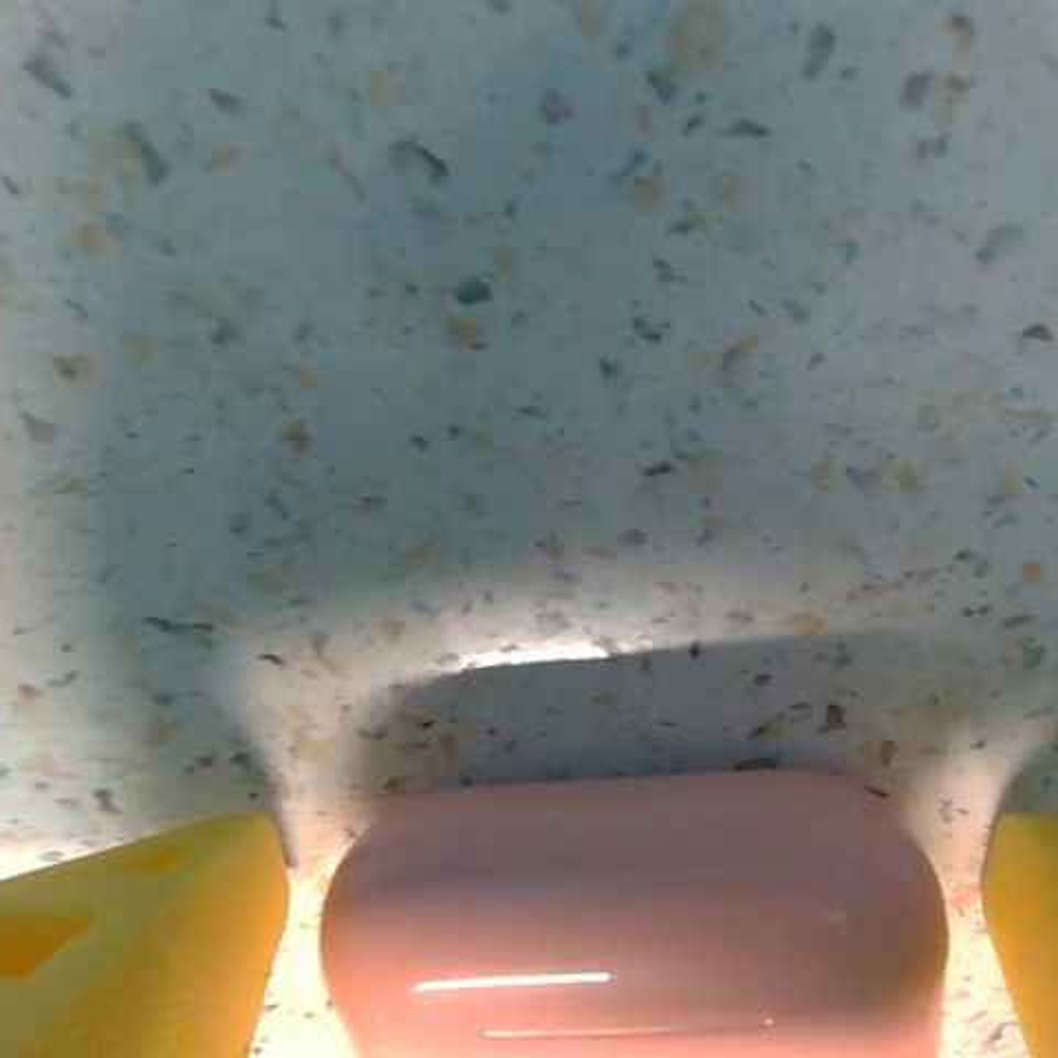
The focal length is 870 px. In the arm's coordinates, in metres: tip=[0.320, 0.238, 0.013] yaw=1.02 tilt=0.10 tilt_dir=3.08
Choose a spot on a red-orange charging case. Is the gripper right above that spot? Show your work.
Red-orange charging case: pixel (635, 937)
Where the gripper would land: (633, 858)
Error right in the picture ≈ 0.001 m
Error up in the picture ≈ 0.006 m (measured in the arm's xy plane; from this camera angle, the point appears below the landing spot)
Picture right, in the arm's axes = (cos(yaw), sin(yaw)) = (cos(1.02), sin(1.02)) = (0.523, 0.852)
Picture up, in the arm's axes = (-sin(yaw), cos(yaw)) = (-0.852, 0.523)
Move = error right × picture right + error up × picture up = 0.001 × (0.523, 0.852) + 0.006 × (-0.852, 0.523) = (-0.005, 0.004) m
Target = tip + move = (0.320, 0.238) + (-0.005, 0.004) = (0.315, 0.242) m
Distance to move = √((-0.005)² + 0.004²) = 0.006 m
Lined up (within 0.02 m)? 0.006 < 0.02, so yes
